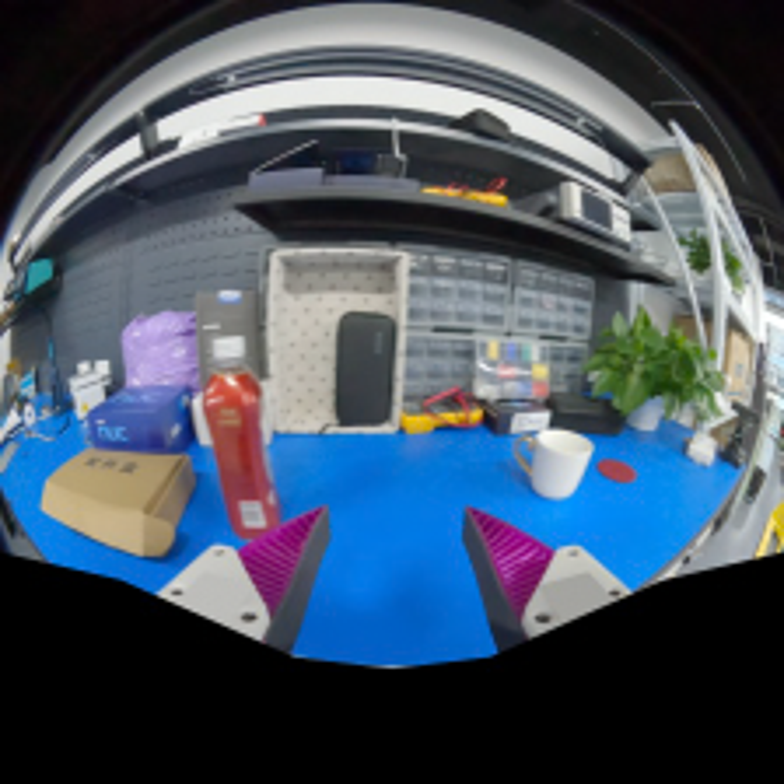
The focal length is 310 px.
The white cup at (561, 460) or the dark upright panel at (365, 369): which one is nearer the camera?
Answer:
the white cup
How much distance lies between the blue box at (145, 421) and the red bottle at (239, 449), point to point?
Answer:
27.6 cm
How far away does the green plant at (649, 365) sit from the point where this was shot?
Answer:
48.0 cm
Which has the lower depth value, the purple bag at (162, 348) or the blue table at (404, 509)?
Answer:
the blue table
length the dark upright panel at (365, 369) please
Answer:
21.9 cm
How wide does the hand have to open to take the dark upright panel at (365, 369)?
Answer:
10.5 cm
How far away from the viewer does the red bottle at (239, 449) sit?
Answer:
25.8 cm
